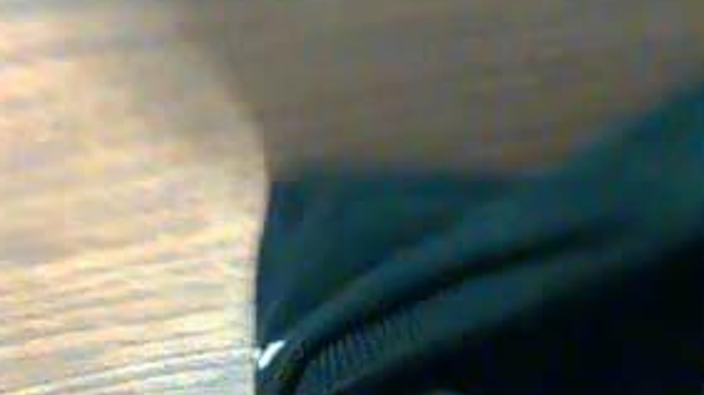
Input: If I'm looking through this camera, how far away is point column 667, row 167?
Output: Depth: 20.8 cm.
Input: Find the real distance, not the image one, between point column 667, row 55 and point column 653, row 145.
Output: Approximately 2.5 cm.
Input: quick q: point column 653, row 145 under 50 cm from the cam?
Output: Yes
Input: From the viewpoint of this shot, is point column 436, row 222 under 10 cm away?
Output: No
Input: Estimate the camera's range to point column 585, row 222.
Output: 20.8 cm from the camera.
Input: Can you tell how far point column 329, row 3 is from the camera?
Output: 21.5 cm or so.
